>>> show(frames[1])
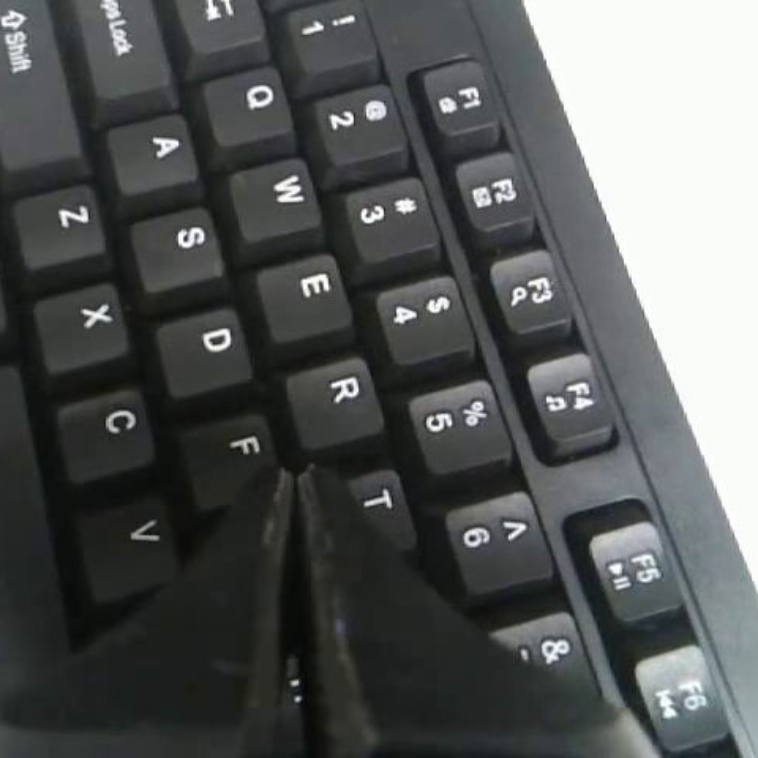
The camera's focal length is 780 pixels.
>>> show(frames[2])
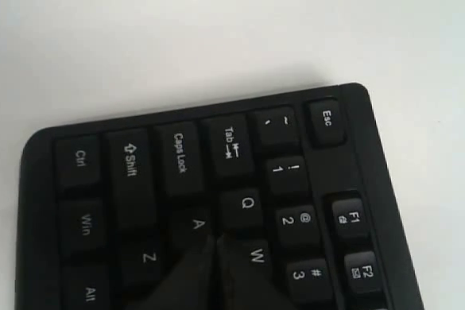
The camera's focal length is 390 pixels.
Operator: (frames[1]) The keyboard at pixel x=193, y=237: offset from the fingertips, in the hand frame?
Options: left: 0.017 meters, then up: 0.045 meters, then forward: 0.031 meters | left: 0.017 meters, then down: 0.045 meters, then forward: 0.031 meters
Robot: left: 0.017 meters, then up: 0.045 meters, then forward: 0.031 meters
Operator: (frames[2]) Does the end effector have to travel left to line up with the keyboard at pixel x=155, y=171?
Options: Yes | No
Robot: Yes
